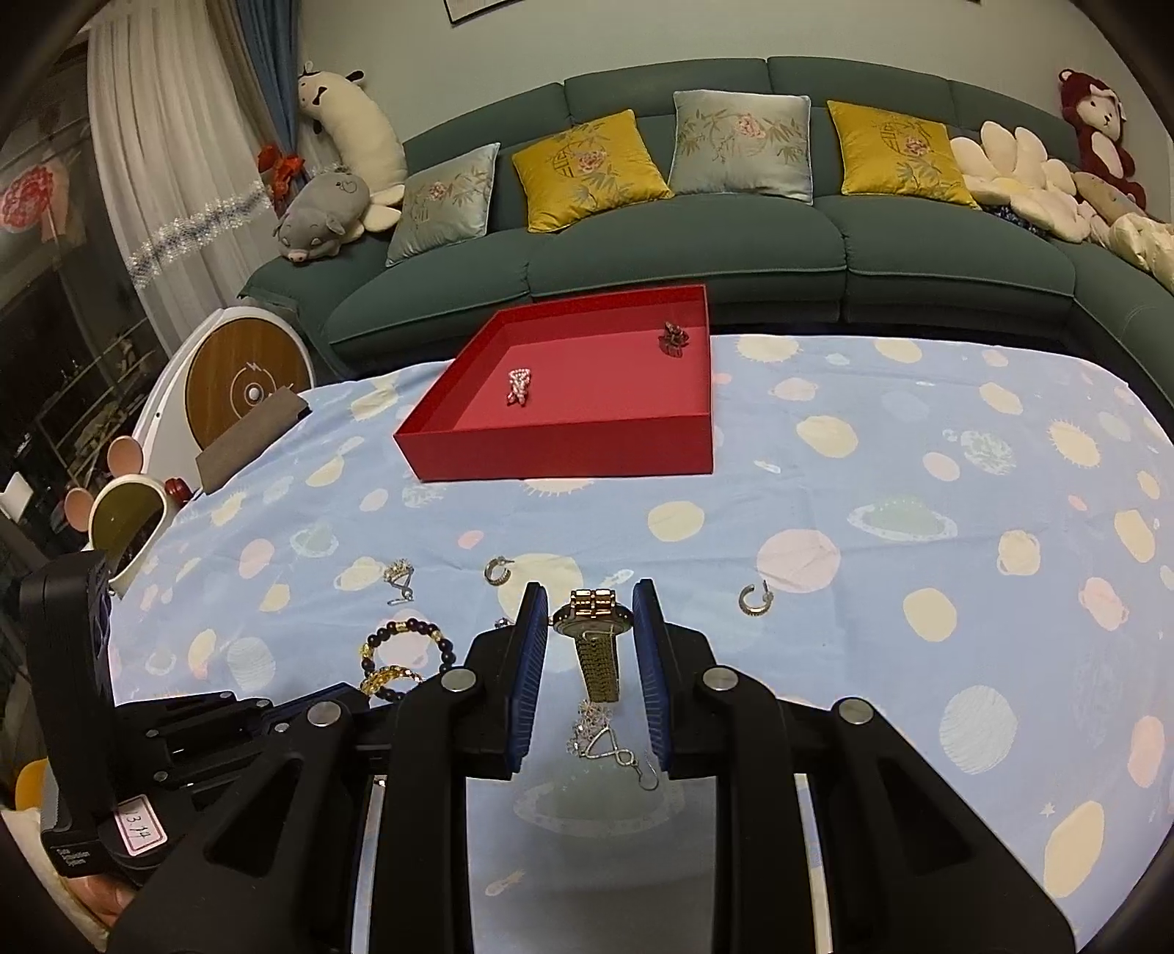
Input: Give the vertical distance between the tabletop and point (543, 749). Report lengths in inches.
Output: Its height is 0.0 inches.
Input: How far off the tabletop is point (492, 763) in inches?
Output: It's 5.3 inches up.
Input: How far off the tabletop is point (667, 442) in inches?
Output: It's 1.1 inches up.
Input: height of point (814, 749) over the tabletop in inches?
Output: It's 5.0 inches up.
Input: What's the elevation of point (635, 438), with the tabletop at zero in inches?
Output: It's 1.3 inches up.
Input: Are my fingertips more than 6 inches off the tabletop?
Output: No
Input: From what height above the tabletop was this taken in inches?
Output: The camera is at 8.1 inches.
